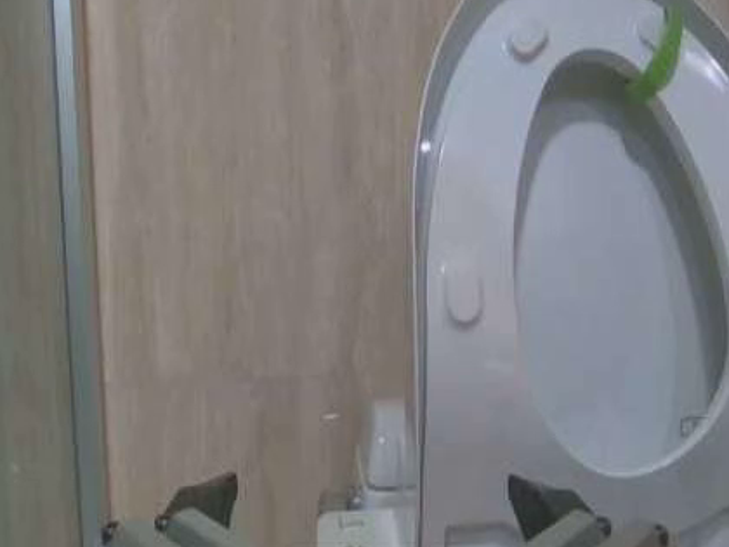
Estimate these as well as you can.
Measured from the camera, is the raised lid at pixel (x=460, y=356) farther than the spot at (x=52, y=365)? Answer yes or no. No
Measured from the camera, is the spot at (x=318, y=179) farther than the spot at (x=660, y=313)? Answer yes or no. Yes
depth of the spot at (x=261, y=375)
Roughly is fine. 0.82 m
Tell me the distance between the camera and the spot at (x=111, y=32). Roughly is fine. 0.80 m
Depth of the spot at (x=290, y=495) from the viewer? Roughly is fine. 0.84 m
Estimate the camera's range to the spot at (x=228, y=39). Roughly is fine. 0.81 m
